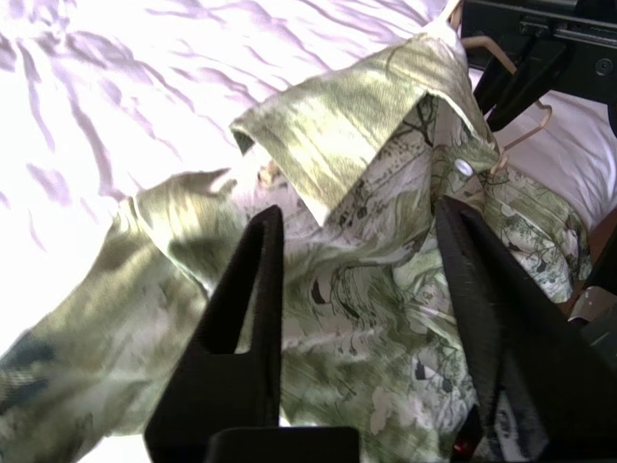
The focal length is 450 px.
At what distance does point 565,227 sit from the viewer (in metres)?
0.581

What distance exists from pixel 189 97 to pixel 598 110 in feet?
1.952

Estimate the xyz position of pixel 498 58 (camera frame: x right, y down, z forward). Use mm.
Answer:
(113, -103, 263)

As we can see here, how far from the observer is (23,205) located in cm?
52.3

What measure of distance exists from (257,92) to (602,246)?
1.716 ft

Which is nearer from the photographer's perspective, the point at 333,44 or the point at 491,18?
the point at 491,18

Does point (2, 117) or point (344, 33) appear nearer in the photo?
point (2, 117)

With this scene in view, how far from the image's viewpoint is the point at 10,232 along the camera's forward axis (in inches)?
20.07

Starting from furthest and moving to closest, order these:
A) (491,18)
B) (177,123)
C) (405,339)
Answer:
(177,123), (405,339), (491,18)

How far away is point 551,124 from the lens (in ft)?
2.084

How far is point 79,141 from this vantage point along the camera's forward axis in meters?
0.560

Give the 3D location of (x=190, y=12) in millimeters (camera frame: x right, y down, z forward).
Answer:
(-174, -322, 657)

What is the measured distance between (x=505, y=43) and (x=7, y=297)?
529mm

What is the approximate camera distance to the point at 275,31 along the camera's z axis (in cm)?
66.3

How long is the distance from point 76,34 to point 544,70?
2.022 ft

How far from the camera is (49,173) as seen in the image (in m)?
0.541

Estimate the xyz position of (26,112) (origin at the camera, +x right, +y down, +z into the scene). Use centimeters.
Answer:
(-35.5, -15.0, 56.5)

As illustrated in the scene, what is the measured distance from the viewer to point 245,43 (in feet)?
2.131

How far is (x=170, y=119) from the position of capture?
1.929ft

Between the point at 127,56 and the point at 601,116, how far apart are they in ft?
2.261

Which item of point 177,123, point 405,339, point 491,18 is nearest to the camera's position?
point 491,18

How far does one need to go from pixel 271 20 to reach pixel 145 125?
0.253m

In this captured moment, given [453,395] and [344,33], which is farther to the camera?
[344,33]
